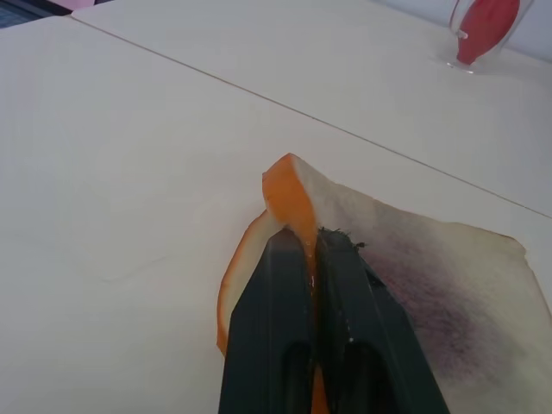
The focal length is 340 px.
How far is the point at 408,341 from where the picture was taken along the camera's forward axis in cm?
6.1

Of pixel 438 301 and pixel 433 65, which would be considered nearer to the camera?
pixel 438 301

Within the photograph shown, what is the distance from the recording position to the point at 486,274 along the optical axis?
124 mm

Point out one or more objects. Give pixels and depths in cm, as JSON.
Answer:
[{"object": "bread slice", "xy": [431, 285], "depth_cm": 11.4}]

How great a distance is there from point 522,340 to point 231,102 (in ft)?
0.67

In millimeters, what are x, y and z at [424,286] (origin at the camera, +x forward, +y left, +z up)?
(113, -50, -26)

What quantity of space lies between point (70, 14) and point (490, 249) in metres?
0.35

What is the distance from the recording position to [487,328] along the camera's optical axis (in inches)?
4.23

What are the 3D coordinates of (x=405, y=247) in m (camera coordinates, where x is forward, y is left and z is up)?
(0.125, -0.047, -0.014)

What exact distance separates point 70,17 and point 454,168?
0.32 meters

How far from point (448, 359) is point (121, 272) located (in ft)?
0.37

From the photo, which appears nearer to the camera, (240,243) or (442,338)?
(442,338)

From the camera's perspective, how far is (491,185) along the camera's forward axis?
0.24m

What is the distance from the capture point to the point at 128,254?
13.3cm

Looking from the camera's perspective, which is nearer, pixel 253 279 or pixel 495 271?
pixel 253 279

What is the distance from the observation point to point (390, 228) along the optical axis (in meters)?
0.13

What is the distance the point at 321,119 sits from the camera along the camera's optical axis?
0.808 ft

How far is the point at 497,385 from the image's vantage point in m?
0.10
